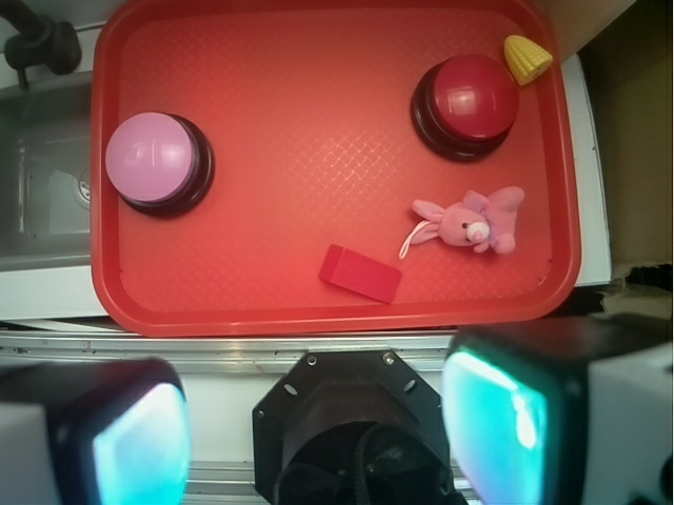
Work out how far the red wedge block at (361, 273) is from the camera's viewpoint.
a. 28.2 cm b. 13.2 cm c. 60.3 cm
a. 28.2 cm

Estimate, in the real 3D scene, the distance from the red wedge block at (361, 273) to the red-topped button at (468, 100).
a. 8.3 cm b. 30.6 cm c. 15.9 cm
c. 15.9 cm

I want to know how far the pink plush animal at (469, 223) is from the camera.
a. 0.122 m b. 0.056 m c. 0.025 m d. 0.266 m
d. 0.266 m

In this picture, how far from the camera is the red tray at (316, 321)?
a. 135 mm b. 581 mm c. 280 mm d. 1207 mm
c. 280 mm

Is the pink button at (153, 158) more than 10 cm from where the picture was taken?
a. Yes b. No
a. Yes

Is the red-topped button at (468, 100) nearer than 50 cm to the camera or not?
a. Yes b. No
a. Yes

